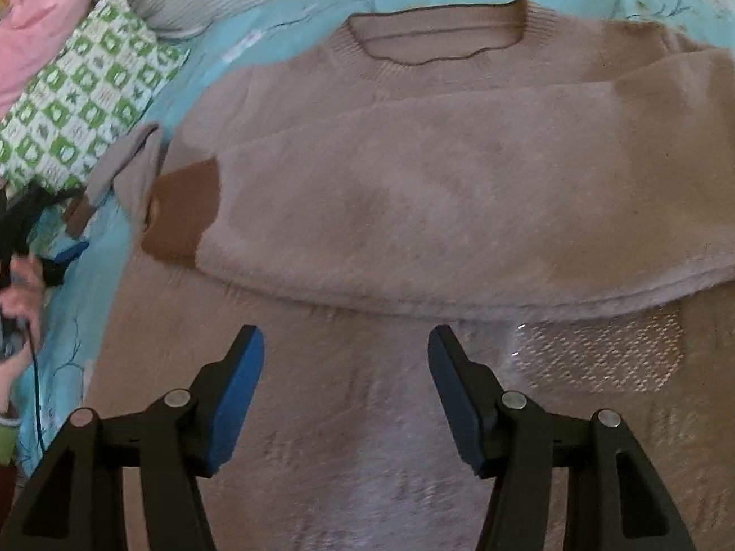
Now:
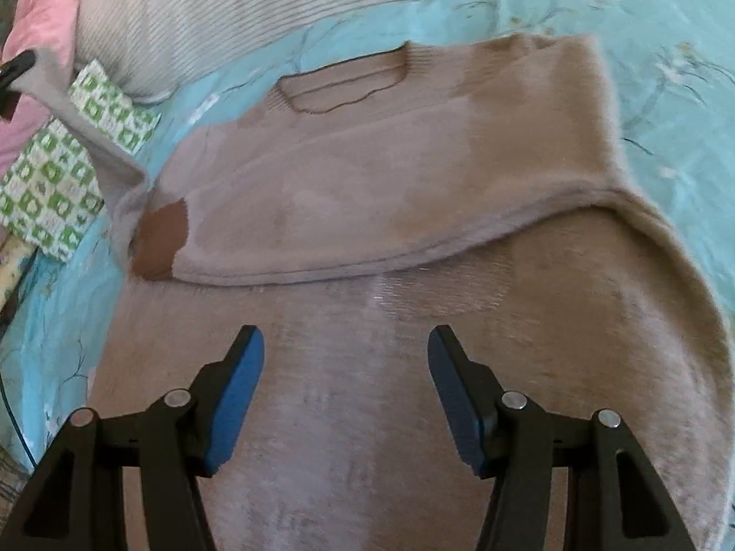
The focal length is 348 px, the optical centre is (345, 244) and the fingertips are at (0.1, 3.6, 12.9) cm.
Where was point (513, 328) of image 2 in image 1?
[678, 421]
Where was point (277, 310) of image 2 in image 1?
[359, 352]
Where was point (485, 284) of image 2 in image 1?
[650, 356]
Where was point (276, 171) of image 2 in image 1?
[349, 134]
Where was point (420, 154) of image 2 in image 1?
[558, 147]
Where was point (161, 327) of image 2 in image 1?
[177, 327]
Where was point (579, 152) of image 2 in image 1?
out of view
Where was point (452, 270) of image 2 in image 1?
[612, 330]
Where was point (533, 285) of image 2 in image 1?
[703, 369]
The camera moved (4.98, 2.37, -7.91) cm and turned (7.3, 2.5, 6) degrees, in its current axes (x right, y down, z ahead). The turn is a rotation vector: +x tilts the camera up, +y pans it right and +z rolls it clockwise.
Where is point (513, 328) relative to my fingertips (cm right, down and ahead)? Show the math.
In image 1: (678, 421)
Lens distortion: too large to triangulate
Estimated depth: about 14.7 cm
Right of the camera: about 7.9 cm
Down from the camera: about 3.9 cm
Offset = (right, down, depth) - fingertips = (7.9, 3.9, 14.7) - (0.1, 3.6, 12.9) = (7.8, 0.3, 1.8) cm
Would the fingertips close on that exact spot? no
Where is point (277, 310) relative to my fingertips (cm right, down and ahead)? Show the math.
In image 1: (359, 352)
Lens distortion: small
With the camera's turn undone = (359, 352) rotated by (-7.3, -2.5, -6) degrees = (358, 401)
Disparity in y = 401 - 310 = 91 px
Pixels from centre = 401 - 244 = 157 px
Depth = (focal length * move down - pixels from centre * move ahead) / disparity = (348 * 2.37 - 157 * (-7.91)) / 91 = (824.76 - (-1241.87)) / 91 = 2066.63 / 91 = 22.7 cm
Right of the camera = (x - centre x) * depth / focal length = (277 - 345) * 22.7 / 348 = -4.4 cm
Down from the camera = (y - centre y) * depth / focal length = (310 - 244) * 22.7 / 348 = 4.3 cm
Offset = (right, down, depth) - fingertips = (-4.4, 4.3, 22.7) - (0.1, 3.6, 12.9) = (-4.5, 0.7, 9.8) cm
Would the fingertips close on that exact spot? no
